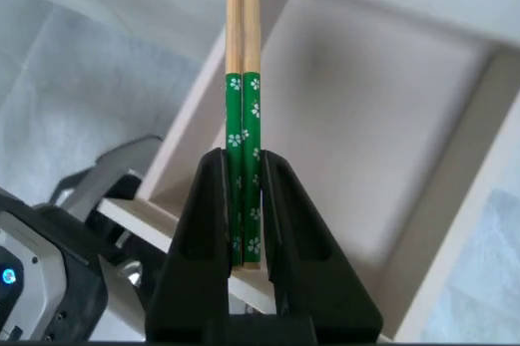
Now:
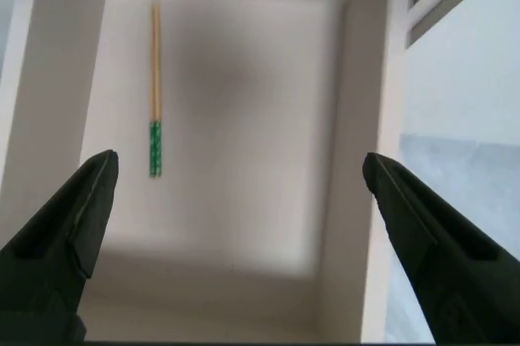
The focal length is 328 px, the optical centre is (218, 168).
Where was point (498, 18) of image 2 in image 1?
out of view
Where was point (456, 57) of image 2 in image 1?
out of view
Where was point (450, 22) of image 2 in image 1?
out of view
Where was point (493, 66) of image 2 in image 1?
out of view
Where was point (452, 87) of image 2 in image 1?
out of view
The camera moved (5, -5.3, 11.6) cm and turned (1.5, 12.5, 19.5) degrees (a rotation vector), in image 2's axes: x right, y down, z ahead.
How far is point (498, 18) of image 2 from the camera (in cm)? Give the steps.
In image 1: out of view, so can't triangulate
Depth by eye ≈ 23.9 cm
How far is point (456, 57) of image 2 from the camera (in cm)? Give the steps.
In image 1: out of view, so can't triangulate
Depth by eye ≈ 30.3 cm
